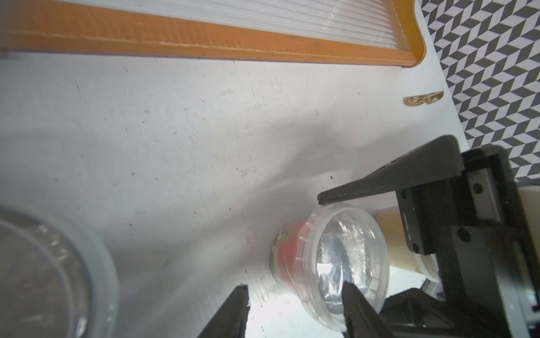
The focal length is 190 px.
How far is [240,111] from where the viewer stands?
16.6cm

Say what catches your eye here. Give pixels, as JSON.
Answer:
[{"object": "tub", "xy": [336, 263]}]

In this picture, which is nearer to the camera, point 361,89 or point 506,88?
point 361,89

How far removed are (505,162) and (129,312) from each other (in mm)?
225

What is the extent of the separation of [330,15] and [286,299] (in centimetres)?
32.2

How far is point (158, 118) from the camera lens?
0.433 ft

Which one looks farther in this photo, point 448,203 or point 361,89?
point 361,89

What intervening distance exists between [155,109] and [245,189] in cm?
8.2

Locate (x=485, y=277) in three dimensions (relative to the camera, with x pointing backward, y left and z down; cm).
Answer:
(-10.3, -11.0, 5.0)

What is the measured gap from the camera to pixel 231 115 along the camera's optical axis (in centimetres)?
16.1

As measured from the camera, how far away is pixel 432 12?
1.779 feet

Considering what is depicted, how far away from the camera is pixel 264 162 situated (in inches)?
6.66

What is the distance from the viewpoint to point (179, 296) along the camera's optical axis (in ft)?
0.391

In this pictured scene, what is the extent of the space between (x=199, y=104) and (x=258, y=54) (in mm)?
63

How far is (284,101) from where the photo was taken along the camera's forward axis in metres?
0.194

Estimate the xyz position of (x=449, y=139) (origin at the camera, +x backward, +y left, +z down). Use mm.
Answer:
(-103, -90, -21)

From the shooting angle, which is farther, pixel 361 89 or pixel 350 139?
pixel 361 89

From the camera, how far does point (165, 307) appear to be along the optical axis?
115 mm
